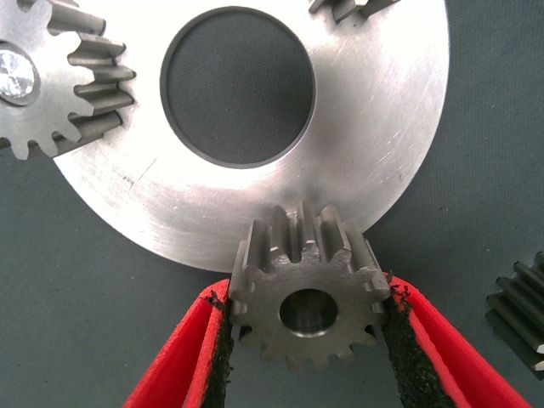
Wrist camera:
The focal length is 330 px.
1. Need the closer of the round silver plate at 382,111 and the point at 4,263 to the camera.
the round silver plate at 382,111
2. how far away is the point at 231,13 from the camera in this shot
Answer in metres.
0.101 m
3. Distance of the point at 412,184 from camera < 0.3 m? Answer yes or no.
yes
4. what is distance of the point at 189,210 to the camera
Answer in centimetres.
12.1 cm
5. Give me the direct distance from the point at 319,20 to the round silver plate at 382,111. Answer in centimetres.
3.5 cm
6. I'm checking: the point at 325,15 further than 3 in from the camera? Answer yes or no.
yes
